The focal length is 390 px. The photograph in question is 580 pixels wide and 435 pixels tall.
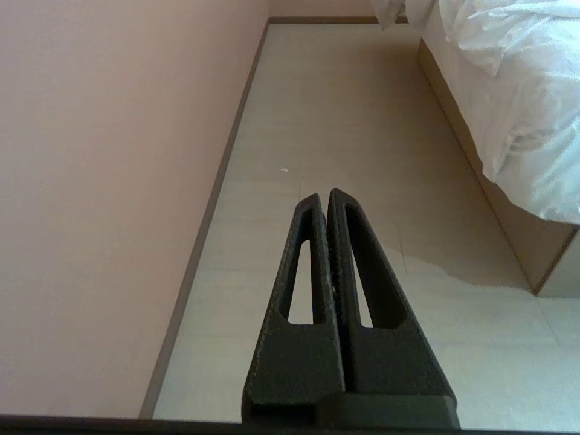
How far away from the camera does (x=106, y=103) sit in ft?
1.955

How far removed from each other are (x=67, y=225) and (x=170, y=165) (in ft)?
1.293

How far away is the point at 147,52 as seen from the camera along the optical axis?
741mm

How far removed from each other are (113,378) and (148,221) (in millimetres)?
285

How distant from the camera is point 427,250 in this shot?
42.68 inches

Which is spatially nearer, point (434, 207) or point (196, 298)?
point (196, 298)

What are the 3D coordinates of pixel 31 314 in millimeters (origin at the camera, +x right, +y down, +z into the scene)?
(-286, 107, 432)

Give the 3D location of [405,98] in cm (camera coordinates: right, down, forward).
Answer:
(50.6, -52.2, 173.2)

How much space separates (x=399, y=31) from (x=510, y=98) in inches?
73.63

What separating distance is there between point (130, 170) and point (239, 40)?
112.4 cm

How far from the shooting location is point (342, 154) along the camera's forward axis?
4.704ft

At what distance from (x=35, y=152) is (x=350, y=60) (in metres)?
1.885

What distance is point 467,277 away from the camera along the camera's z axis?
1.013 m

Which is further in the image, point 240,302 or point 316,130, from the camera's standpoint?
point 316,130

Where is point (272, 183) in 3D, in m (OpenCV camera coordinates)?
(-0.058, -0.111, 1.318)

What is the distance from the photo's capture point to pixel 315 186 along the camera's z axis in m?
1.291

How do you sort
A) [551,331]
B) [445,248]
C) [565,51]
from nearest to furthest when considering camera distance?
[565,51] → [551,331] → [445,248]

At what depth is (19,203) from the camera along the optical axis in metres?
0.414

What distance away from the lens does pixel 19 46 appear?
1.346ft

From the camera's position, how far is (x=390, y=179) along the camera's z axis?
1319 mm

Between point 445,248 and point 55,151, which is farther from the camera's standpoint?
point 445,248

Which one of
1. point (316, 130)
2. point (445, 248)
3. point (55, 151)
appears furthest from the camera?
point (316, 130)

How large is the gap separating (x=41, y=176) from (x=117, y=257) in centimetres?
21.6
